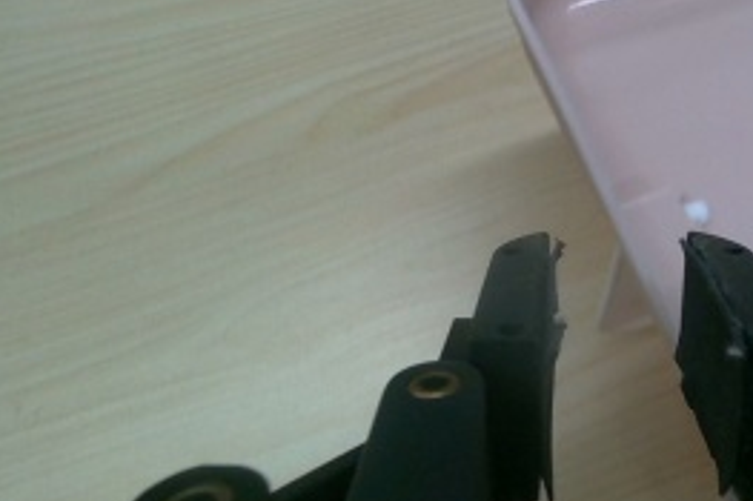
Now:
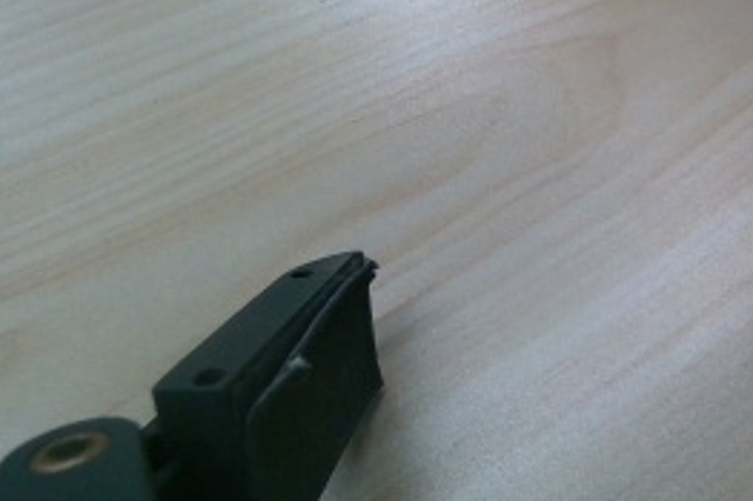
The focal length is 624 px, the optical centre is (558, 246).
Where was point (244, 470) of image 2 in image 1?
on the gripper
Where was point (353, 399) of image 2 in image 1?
on the gripper
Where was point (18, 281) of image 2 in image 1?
out of view
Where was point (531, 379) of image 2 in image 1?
out of view
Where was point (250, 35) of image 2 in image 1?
out of view
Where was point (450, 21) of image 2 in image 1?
out of view
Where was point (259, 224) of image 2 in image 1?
out of view
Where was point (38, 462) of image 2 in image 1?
on the gripper
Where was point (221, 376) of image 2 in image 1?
on the gripper
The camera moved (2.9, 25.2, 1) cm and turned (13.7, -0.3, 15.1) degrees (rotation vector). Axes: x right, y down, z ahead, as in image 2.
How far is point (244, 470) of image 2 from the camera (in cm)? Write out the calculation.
Match in image 1: it moves with the camera, so can't triangulate
Estimated depth: about 5.9 cm
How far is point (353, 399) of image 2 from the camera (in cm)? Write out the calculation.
Match in image 1: it moves with the camera, so can't triangulate
Estimated depth: about 8.2 cm
